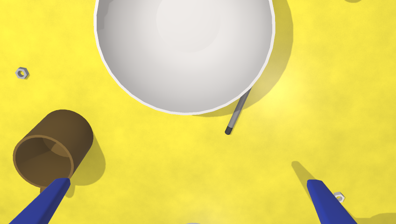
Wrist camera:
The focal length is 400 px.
How far apart sideways are the gripper tips and the nut near (19,75), and in what direction?
229 mm left or so.
sideways move needed to align with the mug?
203 mm left to line up with the mug.
How far does the TCP still need to travel forward to reach the level of the nut near (19,75)?
Looks like 336 mm.
find the forward offset of the mug from the fingertips along the approach axis
I'd say 324 mm.
